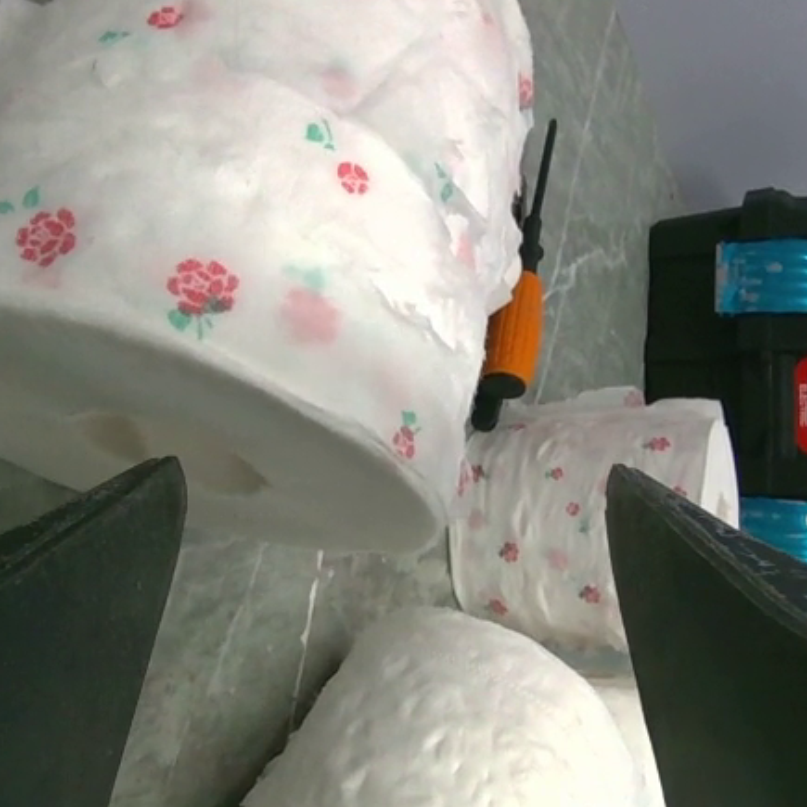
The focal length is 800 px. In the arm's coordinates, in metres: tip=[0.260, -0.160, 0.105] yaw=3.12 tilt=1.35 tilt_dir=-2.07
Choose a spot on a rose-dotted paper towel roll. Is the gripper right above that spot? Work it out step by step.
Rose-dotted paper towel roll: pixel (527, 529)
Going straight down, the gripper lands at: (391, 479)
Offset right in the image ≈ 0.211 m
Offset up in the image ≈ -0.012 m
Image right, in the arm's axes = (cos(yaw), sin(yaw)) = (cos(3.12), sin(3.12)) = (-1.000, 0.022)
Image up, in the arm's axes = (-sin(yaw), cos(yaw)) = (-0.022, -1.000)
Move = offset right × image right + offset up × image up = 0.211 × (-1.000, 0.022) + (-0.012) × (-0.022, -1.000) = (-0.211, 0.017) m
Target = tip + move = (0.260, -0.160) + (-0.211, 0.017) = (0.049, -0.143) m
Distance to move = √((-0.211)² + 0.017²) = 0.212 m
Lined up (within 0.02 m)? 0.212 ≥ 0.02, so no
